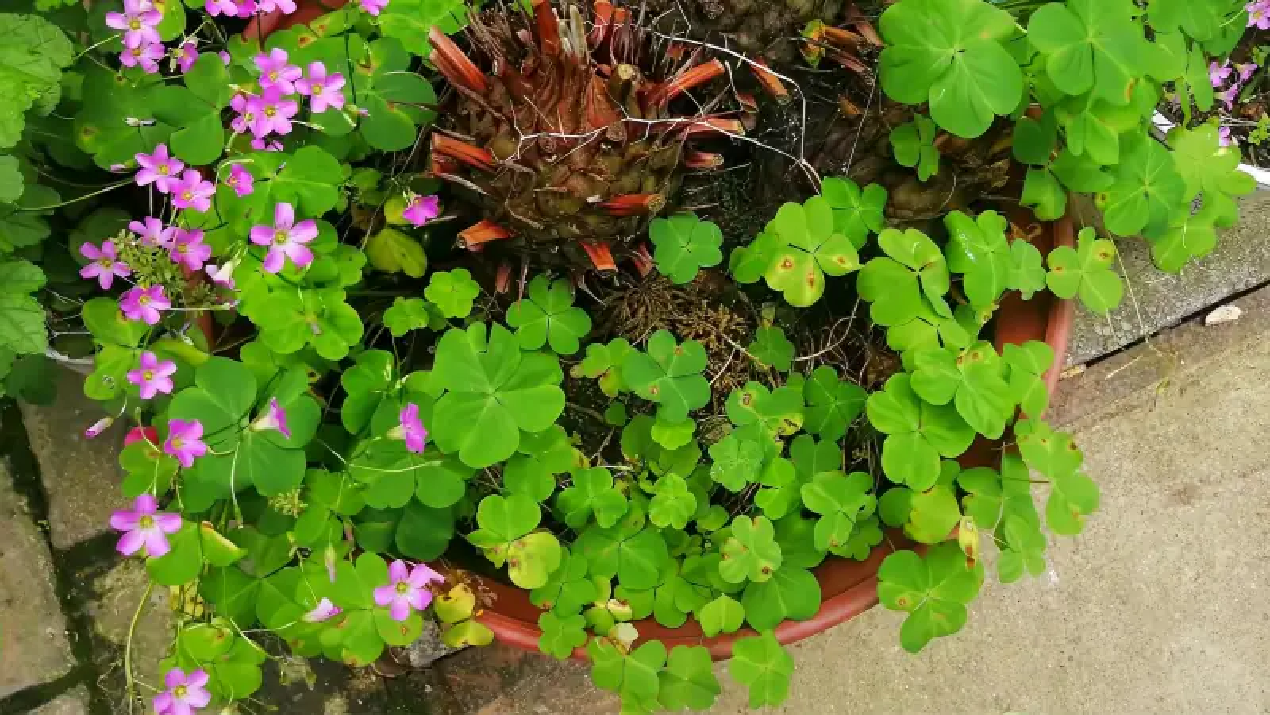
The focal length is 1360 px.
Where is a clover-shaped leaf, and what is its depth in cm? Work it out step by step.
Position in the image: (491, 394)
Edges: (473, 466), (507, 331)
Apparent size = √((507 − 473)² + (466 − 331)²) = 139 px
Physical size ≈ 4.2 cm
Distance = focal length × physical size ÷ apparent size = 1360 × 4.2 ÷ 139 = 41.1 cm
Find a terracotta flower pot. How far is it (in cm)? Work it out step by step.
Position in the image: (835, 572)
Edges: (578, 658), (1069, 334)
Apparent size = √((1069 − 578)² + (658 − 334)²) = 588 px
Physical size ≈ 19.7 cm
Distance = focal length × physical size ÷ apparent size = 1360 × 19.7 ÷ 588 = 45.6 cm
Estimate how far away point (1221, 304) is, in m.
0.62
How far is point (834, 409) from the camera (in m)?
0.45
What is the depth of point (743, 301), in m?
0.47
